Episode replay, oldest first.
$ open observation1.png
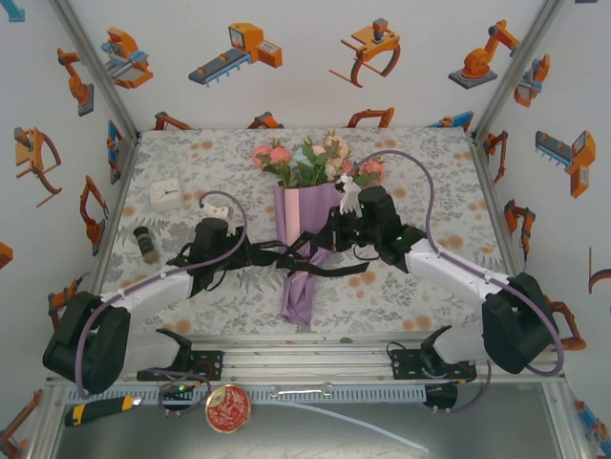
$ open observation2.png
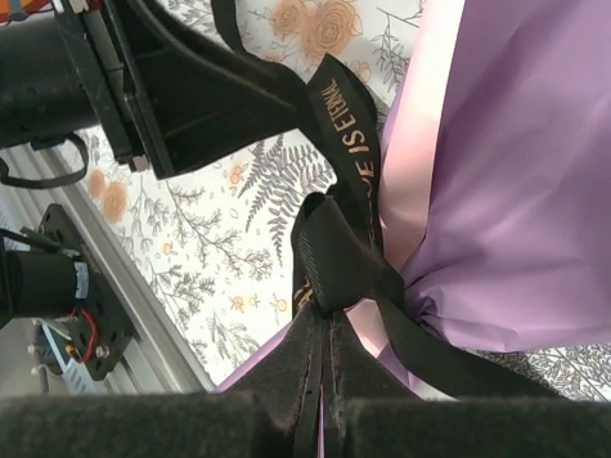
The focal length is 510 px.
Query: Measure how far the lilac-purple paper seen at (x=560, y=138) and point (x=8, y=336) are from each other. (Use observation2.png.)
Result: roughly 62.4 centimeters
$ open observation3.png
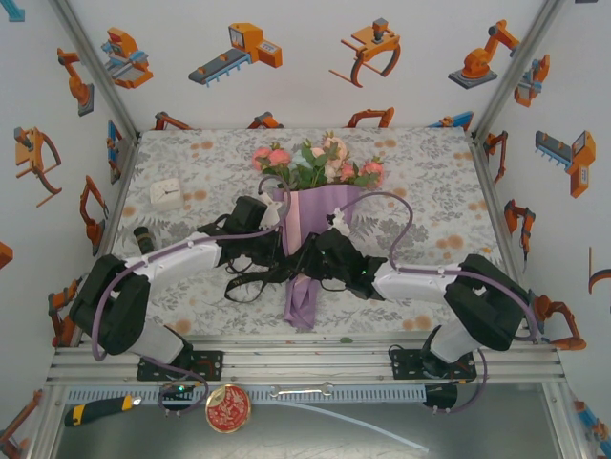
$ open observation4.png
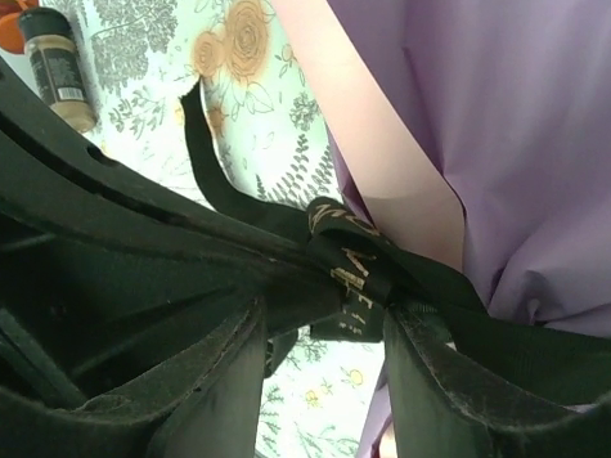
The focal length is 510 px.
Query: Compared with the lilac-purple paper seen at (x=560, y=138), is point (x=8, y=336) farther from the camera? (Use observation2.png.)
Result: yes
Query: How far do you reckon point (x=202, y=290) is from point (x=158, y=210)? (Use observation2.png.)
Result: roughly 9.2 centimeters
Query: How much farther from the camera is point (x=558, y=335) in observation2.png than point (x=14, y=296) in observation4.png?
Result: 7.8 centimeters
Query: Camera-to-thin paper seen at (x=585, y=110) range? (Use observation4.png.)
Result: roughly 11.9 centimeters
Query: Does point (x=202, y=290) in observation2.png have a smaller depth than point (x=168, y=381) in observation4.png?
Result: no
